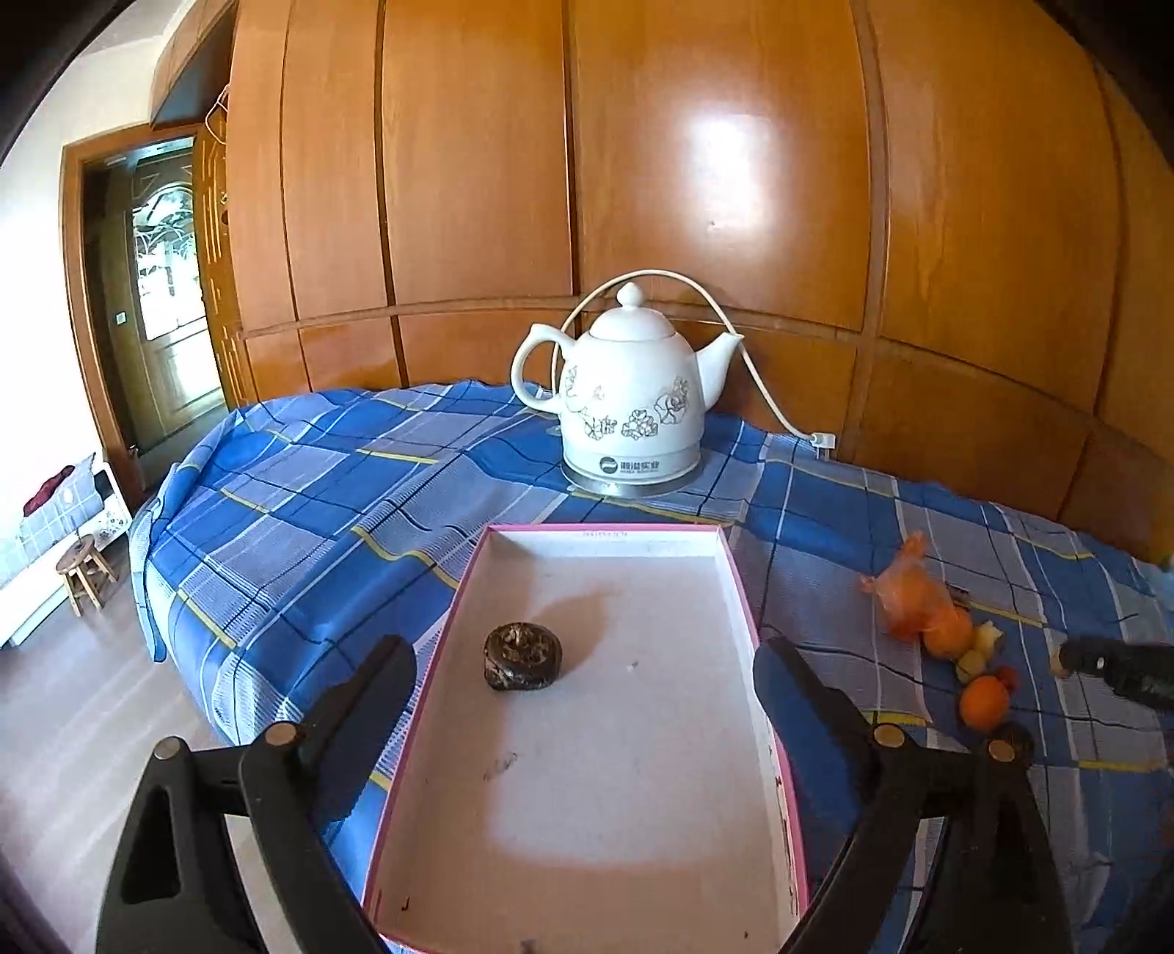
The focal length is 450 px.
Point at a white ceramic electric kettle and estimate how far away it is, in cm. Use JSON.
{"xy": [624, 401], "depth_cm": 39.7}
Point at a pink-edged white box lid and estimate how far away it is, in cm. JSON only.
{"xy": [734, 591], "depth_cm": 29.2}
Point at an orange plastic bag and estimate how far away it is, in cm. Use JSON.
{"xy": [907, 595], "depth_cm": 26.0}
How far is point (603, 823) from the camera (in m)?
0.19
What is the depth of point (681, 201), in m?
0.45
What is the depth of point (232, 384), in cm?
188.6
